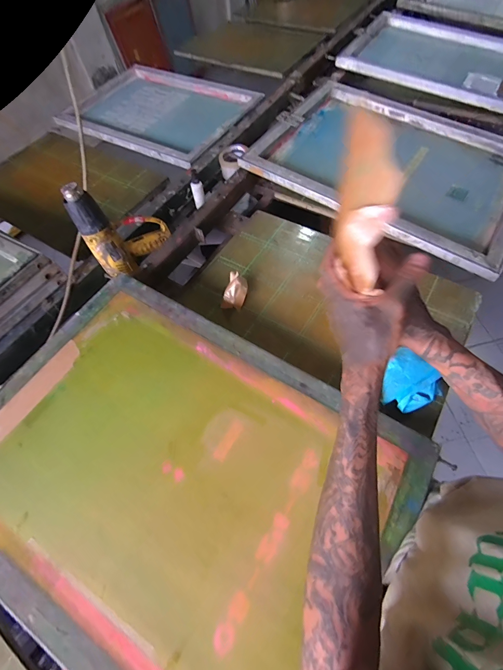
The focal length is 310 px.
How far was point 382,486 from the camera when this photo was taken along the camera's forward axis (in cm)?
48.1

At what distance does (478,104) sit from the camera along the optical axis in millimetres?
982

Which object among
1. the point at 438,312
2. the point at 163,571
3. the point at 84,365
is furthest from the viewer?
the point at 438,312

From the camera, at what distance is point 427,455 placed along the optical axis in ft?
1.639

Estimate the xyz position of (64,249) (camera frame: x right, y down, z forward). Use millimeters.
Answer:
(-508, -233, 845)

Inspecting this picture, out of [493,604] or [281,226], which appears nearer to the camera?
[493,604]

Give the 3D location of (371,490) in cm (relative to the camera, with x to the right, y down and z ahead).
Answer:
(11.6, 15.0, 30.0)

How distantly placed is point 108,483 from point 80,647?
19.4cm

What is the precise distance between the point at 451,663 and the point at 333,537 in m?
0.103

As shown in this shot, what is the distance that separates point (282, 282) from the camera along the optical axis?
2.441ft

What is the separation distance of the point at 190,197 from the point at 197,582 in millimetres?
883

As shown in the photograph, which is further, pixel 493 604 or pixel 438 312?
pixel 438 312

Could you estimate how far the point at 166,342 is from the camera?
623 mm

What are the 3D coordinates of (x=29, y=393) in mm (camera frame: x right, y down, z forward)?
(-404, 107, 566)

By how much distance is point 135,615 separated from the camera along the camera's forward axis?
0.417m

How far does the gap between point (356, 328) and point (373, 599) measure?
0.815 feet

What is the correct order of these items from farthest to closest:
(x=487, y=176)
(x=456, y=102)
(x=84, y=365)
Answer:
(x=456, y=102) → (x=487, y=176) → (x=84, y=365)

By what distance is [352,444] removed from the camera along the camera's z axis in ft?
0.980

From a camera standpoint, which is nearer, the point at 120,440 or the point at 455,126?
the point at 120,440

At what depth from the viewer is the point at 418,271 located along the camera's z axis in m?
0.318

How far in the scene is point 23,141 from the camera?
65.67 inches

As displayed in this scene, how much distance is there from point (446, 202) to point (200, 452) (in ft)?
2.876

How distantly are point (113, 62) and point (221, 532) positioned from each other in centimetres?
287.0
